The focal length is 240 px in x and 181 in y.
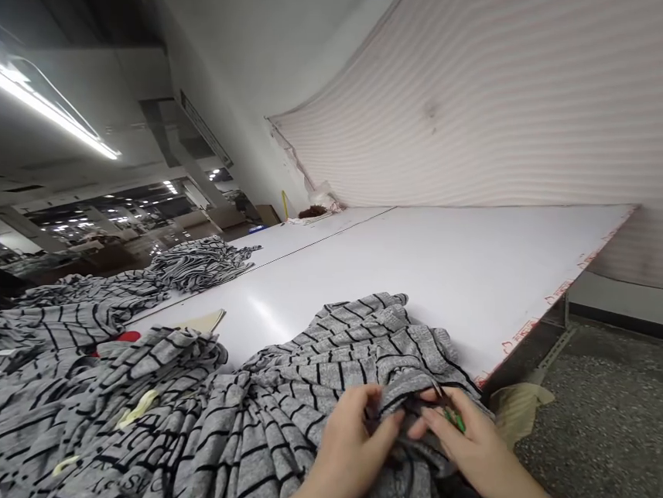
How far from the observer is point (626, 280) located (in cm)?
87.6

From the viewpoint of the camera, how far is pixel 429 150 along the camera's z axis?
1.20 meters

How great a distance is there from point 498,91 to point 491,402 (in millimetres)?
1535

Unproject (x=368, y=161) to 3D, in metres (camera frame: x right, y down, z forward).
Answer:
(0.260, -0.780, 1.638)

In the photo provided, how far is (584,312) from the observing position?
3.792 ft

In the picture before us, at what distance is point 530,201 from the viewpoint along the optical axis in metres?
0.98

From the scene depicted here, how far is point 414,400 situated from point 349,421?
118mm

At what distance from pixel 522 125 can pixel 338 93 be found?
3.624ft

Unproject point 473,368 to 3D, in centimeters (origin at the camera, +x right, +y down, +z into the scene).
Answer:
(25.1, 28.2, 38.2)

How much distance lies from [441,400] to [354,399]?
0.10 metres

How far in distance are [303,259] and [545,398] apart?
4.640 feet

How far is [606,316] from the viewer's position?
3.640ft

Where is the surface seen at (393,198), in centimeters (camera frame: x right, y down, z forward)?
(43.5, -46.4, 164.4)

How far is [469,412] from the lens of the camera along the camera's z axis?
22.7cm

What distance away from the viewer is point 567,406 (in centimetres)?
79.7

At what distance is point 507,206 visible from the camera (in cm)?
106.4

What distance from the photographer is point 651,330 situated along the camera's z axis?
948 millimetres
